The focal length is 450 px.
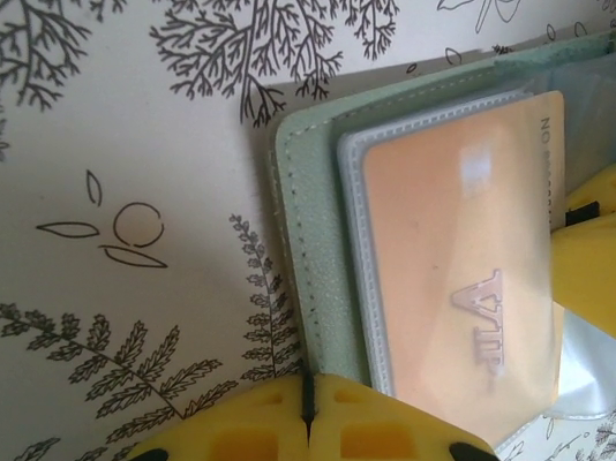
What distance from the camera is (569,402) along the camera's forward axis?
5.21 inches

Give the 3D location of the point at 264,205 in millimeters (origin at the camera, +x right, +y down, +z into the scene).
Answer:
(-8, -4, 79)

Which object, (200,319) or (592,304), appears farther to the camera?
(592,304)

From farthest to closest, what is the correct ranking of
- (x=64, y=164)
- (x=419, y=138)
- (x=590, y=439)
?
(x=590, y=439) → (x=419, y=138) → (x=64, y=164)

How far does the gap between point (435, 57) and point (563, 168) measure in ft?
0.132

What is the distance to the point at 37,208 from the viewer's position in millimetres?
61

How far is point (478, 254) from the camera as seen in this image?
0.094 meters

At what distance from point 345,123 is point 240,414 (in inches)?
2.06

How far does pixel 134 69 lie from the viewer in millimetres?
63

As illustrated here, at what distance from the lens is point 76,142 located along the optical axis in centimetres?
6.1

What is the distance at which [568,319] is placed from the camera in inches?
4.68

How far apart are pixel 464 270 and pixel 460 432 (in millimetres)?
36

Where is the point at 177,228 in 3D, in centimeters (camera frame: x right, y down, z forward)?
(-2.1, 0.0, 7.2)

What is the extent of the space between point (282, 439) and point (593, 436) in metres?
0.182

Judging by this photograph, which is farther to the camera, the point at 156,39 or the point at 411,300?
the point at 411,300

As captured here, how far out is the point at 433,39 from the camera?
0.091 meters

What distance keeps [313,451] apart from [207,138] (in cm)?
4.9

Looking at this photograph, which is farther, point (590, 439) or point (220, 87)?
point (590, 439)

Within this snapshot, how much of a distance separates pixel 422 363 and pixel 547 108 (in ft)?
0.200

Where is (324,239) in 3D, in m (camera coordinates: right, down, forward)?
(0.003, 0.002, 0.081)

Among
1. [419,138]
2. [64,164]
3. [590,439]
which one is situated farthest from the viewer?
[590,439]

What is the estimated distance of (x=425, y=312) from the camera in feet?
0.298

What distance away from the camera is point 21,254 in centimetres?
6.1
